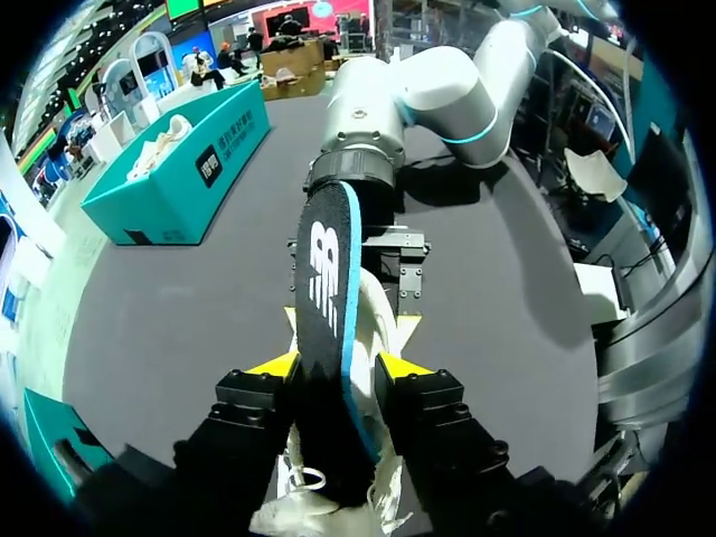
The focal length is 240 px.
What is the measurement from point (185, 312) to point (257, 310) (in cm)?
11.3

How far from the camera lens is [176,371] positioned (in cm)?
21.4

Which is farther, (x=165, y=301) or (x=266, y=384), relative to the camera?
(x=165, y=301)

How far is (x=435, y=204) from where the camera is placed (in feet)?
1.09

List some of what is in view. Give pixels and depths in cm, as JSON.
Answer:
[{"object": "blue underside", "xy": [354, 269], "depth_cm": 9.9}]

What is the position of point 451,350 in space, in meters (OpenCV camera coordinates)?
(0.107, 0.087, 0.222)

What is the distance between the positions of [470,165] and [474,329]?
0.727 ft

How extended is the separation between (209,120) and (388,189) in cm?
32.6

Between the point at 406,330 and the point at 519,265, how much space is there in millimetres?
215

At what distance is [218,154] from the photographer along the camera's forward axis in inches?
12.69

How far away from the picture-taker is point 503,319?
0.768 ft

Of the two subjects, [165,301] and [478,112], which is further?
[165,301]

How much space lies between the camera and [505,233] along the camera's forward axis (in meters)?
0.30

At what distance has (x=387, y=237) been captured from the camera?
0.665 ft

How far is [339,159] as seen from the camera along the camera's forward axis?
153 millimetres

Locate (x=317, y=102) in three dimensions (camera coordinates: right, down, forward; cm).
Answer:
(-9.9, -50.2, 58.8)

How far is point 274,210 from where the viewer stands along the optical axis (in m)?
0.34
